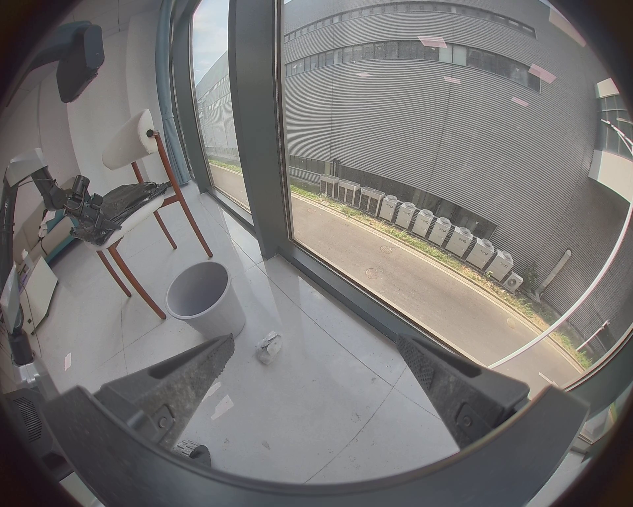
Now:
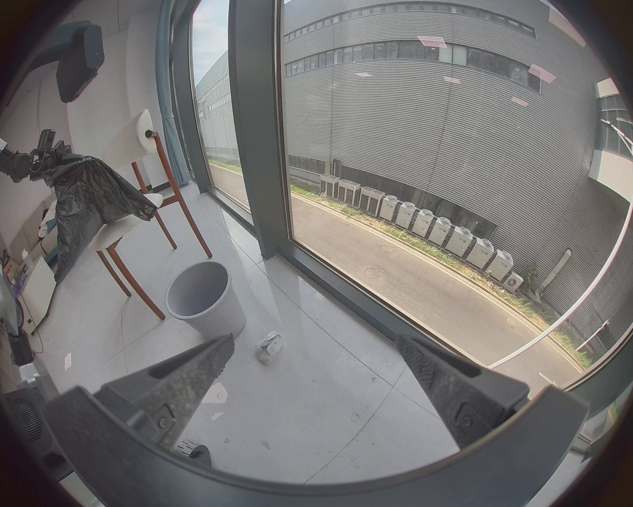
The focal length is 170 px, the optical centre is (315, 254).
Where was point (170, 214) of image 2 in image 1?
[170, 214]
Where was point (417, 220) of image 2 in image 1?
[417, 220]
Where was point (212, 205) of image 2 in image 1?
[212, 205]
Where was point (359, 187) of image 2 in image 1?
[359, 187]
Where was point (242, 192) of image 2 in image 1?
[242, 192]
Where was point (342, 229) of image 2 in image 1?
[341, 229]
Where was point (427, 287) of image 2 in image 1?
[427, 287]
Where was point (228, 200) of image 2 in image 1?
[228, 200]
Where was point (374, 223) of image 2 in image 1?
[374, 223]
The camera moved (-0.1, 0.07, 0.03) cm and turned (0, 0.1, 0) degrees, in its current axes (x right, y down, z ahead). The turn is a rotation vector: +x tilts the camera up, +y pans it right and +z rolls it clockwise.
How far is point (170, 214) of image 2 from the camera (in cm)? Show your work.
Same point in image 1: (170, 214)
Lens distortion: too large to triangulate
Depth by eye ≈ 133.2 cm
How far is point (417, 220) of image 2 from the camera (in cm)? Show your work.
Same point in image 1: (417, 220)
Lens distortion: too large to triangulate
Depth by eye ≈ 43.8 cm
